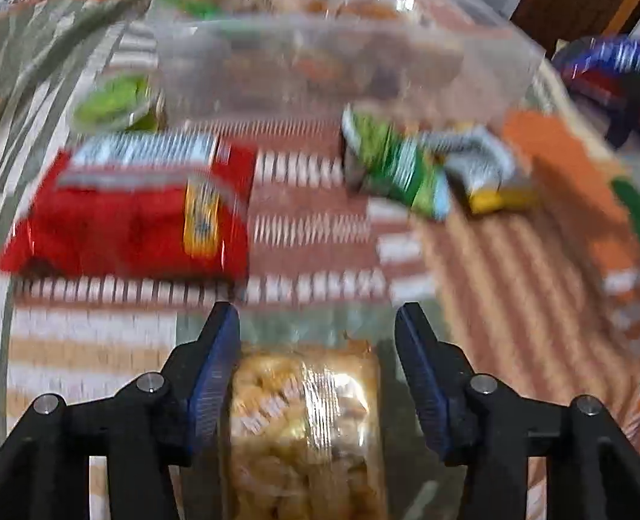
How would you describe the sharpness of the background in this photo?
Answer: Somewhat blurry
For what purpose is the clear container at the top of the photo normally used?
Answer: It is normally used for storing and carrying items.
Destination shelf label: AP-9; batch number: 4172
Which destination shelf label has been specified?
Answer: The specified destination shelf label is AP-9.
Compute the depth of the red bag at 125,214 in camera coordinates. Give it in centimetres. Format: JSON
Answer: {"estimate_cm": 13}
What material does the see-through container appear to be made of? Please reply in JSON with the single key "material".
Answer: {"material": "plastic"}
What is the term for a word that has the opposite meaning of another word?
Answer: An antonym
